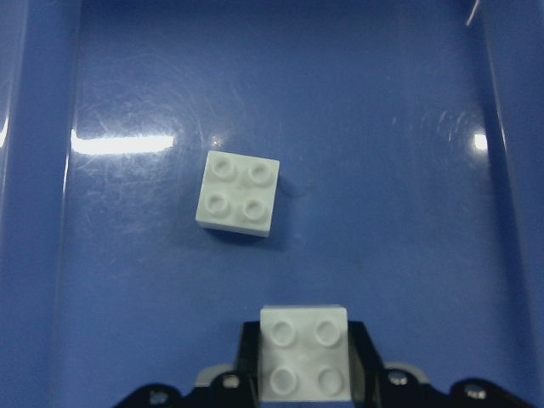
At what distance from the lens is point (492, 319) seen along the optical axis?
0.18 m

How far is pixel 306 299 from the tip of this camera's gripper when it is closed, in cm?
2.5

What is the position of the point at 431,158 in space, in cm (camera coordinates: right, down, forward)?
(7.9, -2.3, 19.8)

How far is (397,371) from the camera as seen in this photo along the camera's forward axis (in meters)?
0.12

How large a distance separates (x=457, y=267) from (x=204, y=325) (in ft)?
0.40

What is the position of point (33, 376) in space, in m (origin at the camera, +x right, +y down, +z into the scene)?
(-0.099, 0.071, 0.162)

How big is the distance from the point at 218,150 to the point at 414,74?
0.11 metres

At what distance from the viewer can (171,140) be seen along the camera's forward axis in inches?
7.60

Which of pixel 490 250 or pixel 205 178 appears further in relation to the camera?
pixel 490 250

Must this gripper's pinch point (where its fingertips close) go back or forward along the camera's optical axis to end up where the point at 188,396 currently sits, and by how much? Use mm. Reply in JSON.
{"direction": "back", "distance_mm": 46}

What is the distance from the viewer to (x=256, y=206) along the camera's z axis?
0.17 meters

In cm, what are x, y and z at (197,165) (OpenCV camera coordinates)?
(-3.7, -1.9, 19.1)

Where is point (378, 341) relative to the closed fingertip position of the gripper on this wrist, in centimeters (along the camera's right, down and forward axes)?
(3.6, 0.4, 1.8)

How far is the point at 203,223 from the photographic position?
0.565ft

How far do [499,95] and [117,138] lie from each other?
0.20m

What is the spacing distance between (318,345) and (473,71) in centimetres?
16.6

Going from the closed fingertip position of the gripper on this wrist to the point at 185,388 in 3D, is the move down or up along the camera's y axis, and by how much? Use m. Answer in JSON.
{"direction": "down", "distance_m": 0.022}

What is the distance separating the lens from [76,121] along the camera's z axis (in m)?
0.19

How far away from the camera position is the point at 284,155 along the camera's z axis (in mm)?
195

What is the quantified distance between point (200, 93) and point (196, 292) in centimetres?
9.8

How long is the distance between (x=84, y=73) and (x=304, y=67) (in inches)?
4.38

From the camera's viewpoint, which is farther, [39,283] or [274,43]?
[274,43]

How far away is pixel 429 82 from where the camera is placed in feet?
0.68

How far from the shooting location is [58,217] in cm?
18.1
